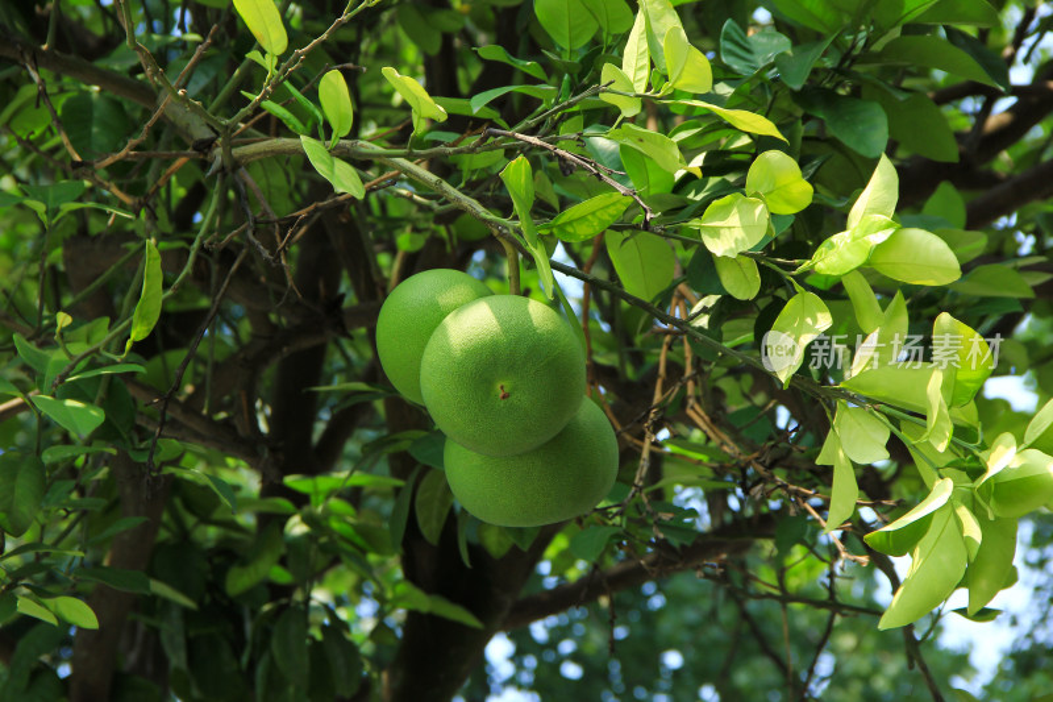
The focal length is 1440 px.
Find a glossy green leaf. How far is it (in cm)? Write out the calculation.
Pixel: (523, 207)
Edges: (513, 160), (550, 298)
Size in pixels = √((550 - 513)² + (298 - 160)²) = 143 px
Real size ≈ 9.7 cm
Distance from the camera = focal length · real size / size in pixels = 1440 · 9.7 / 143 = 97.7 cm
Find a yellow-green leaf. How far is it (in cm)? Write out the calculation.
Pixel: (929, 572)
Edges: (899, 626), (957, 522)
Size in pixels = √((957 - 899)² + (626 - 522)²) = 119 px
Real size ≈ 7.5 cm
Distance from the camera = focal length · real size / size in pixels = 1440 · 7.5 / 119 = 90.8 cm
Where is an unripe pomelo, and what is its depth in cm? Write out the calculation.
Pixel: (539, 474)
Edges: (456, 497), (616, 453)
Size in pixels = √((616 - 456)² + (497 - 453)²) = 166 px
Real size ≈ 12.6 cm
Distance from the camera = focal length · real size / size in pixels = 1440 · 12.6 / 166 = 109.3 cm
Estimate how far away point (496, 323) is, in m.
0.999
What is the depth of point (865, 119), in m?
1.237
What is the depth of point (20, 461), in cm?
131.1
